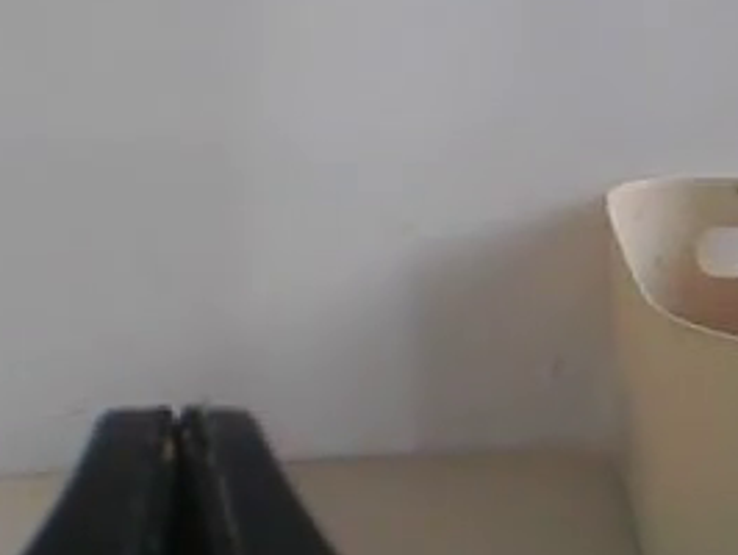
[request] How far does pixel (142, 253) lie from the point of view of this shot in millimeters?
[reply] Approximately 676 mm
[request] What's the range from the camera to pixel (237, 337) in millimeters?
[reply] Approximately 699 mm
[request] Tell which is farther away: pixel (586, 442) or pixel (173, 20).
[reply] Pixel (586, 442)
[request] What's the range from the camera to pixel (689, 148) in millimeters?
[reply] Approximately 707 mm
[request] Quick one: depth of pixel (348, 90) in millimeters?
[reply] Approximately 665 mm
